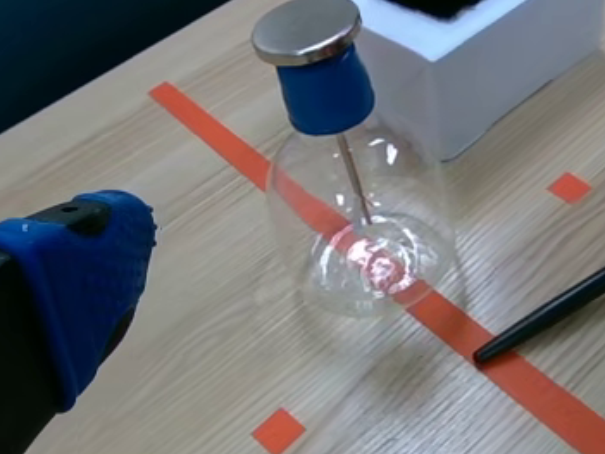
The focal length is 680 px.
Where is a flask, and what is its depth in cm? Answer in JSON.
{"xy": [355, 192], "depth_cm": 31.8}
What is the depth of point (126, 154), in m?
0.507
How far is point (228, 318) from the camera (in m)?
0.384
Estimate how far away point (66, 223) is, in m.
0.093
